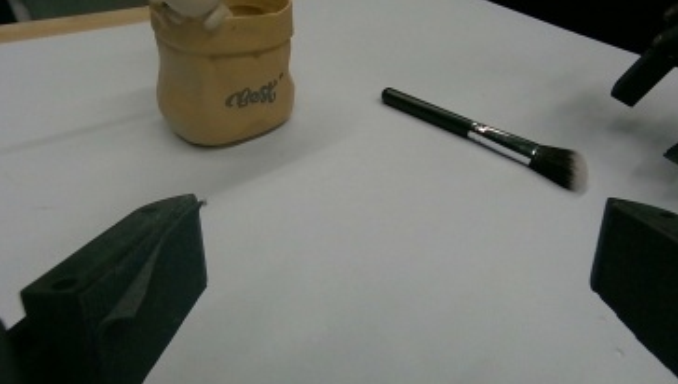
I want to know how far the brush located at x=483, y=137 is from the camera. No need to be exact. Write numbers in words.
twenty-seven centimetres

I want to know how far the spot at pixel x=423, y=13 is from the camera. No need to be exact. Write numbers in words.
forty-eight centimetres

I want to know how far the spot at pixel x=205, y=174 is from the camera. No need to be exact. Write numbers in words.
twenty-three centimetres

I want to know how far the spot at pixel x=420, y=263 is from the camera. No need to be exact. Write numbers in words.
twenty centimetres

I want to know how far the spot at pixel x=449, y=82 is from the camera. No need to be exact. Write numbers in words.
thirty-five centimetres

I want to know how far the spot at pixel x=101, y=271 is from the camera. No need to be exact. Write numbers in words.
six centimetres

